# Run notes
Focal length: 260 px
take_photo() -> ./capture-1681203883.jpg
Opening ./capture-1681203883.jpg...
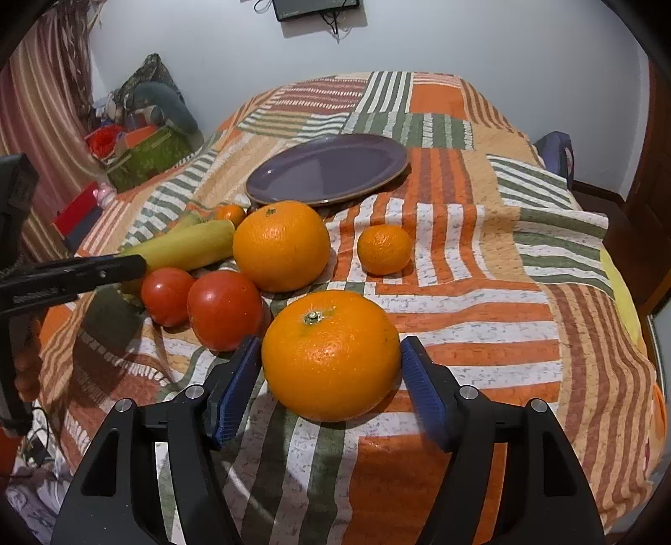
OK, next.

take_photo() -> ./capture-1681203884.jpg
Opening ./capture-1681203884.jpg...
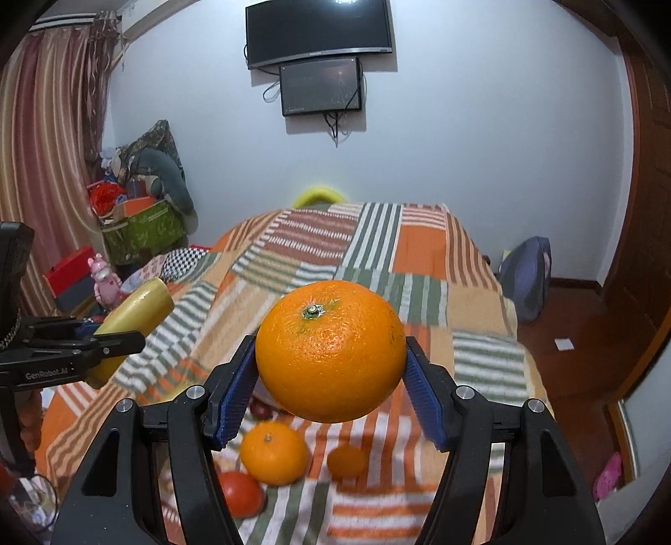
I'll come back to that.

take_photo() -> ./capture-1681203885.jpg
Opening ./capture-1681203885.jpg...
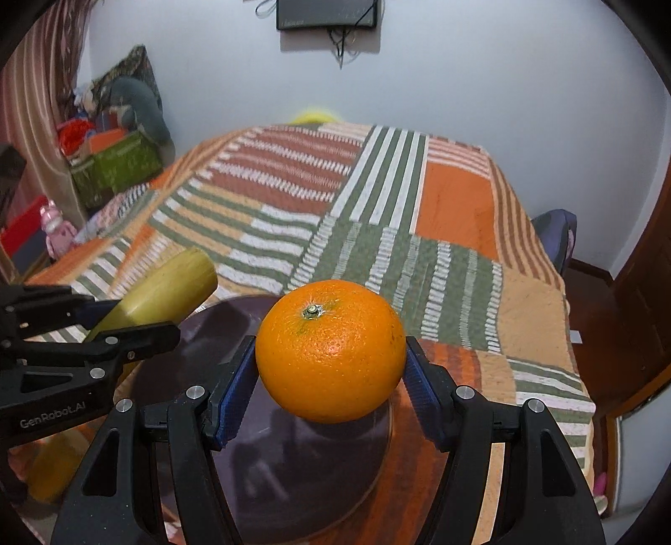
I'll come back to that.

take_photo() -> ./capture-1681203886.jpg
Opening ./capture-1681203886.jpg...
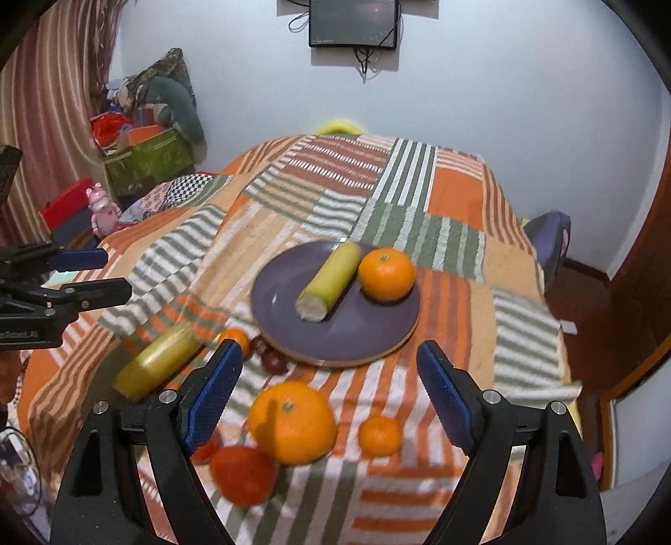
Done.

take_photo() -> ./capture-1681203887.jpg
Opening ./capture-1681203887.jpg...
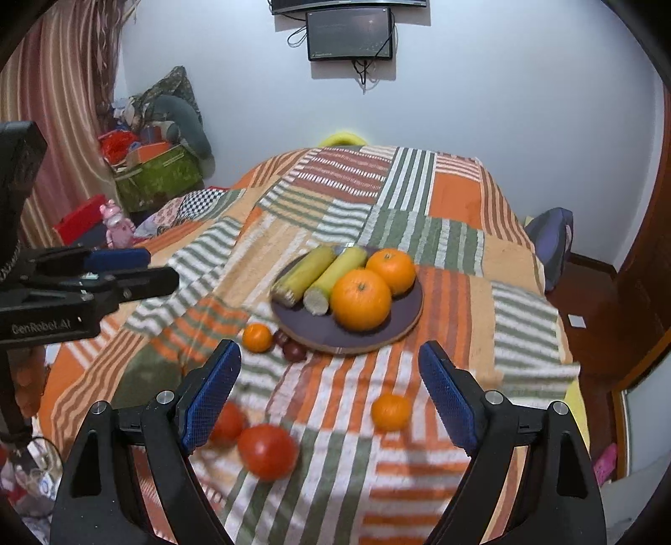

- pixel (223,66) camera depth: 101 cm
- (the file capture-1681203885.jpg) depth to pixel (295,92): 91 cm
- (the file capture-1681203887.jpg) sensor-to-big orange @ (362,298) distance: 26 cm
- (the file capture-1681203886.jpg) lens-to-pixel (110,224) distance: 70 cm
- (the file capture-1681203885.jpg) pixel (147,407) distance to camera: 6 cm
